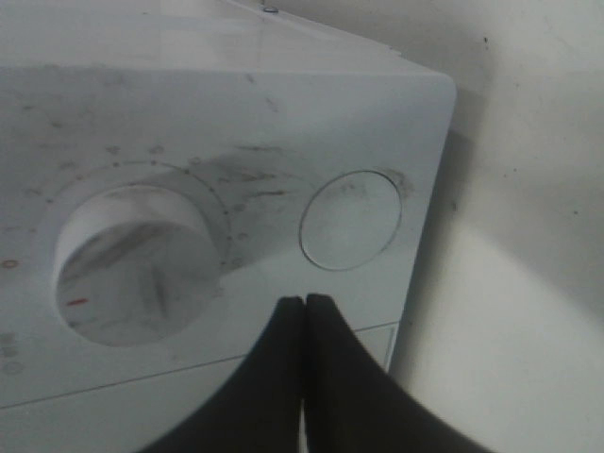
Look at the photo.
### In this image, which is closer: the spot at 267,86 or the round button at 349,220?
the spot at 267,86

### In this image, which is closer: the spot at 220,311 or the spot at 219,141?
the spot at 219,141

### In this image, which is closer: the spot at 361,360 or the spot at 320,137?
the spot at 361,360

